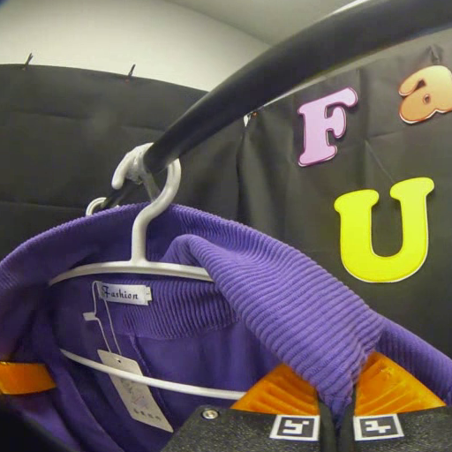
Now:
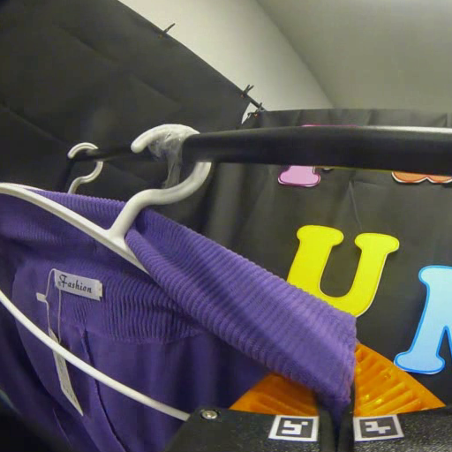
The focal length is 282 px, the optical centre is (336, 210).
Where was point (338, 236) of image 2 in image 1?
[373, 195]
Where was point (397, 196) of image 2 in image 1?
[415, 137]
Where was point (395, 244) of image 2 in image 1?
[429, 184]
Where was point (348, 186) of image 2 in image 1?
[365, 145]
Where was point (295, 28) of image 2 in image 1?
[251, 23]
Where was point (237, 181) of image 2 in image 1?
[262, 178]
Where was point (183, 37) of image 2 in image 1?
[149, 73]
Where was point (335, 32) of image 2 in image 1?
[290, 11]
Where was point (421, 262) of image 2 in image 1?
out of view
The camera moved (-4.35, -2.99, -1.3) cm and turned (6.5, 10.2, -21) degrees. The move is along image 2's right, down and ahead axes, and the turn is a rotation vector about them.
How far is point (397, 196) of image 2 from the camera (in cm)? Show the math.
In image 1: (415, 137)
Lens distortion: too large to triangulate
Depth by eye: about 80.6 cm
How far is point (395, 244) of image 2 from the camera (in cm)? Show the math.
In image 1: (429, 184)
Lens distortion: too large to triangulate
Depth by eye: about 73.0 cm
